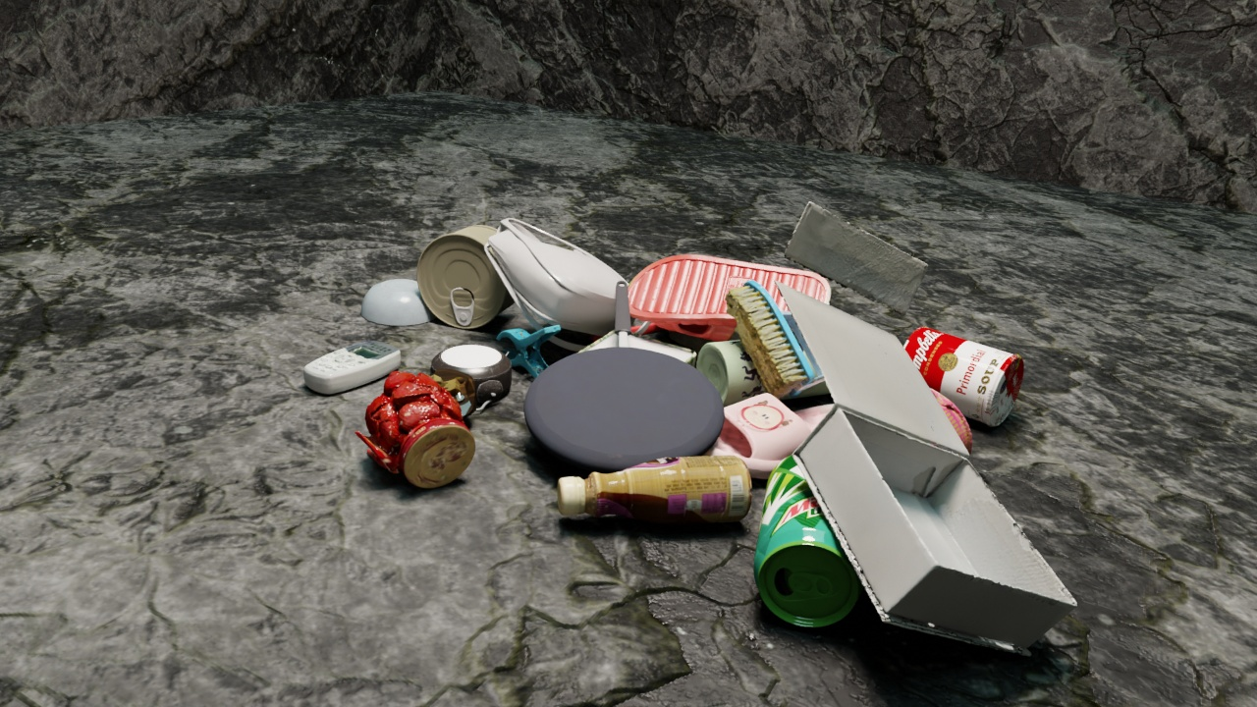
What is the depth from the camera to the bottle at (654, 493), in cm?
78.9
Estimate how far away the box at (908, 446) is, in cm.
74.5
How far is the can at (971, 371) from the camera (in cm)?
105.4
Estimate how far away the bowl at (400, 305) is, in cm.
122.9
